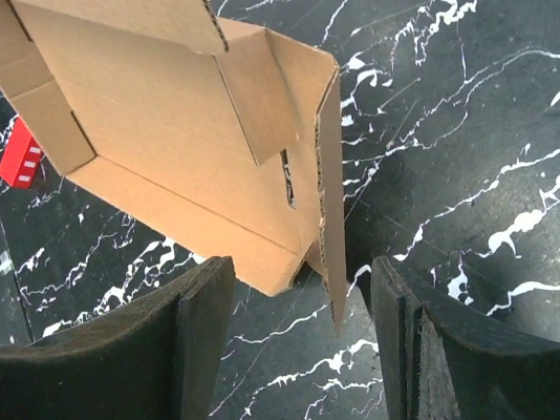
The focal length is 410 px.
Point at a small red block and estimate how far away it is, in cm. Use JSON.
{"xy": [21, 159], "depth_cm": 34.8}
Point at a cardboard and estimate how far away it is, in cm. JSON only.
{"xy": [196, 119], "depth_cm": 20.6}
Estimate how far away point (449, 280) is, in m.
0.209
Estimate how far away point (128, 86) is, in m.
0.223
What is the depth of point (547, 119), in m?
0.196
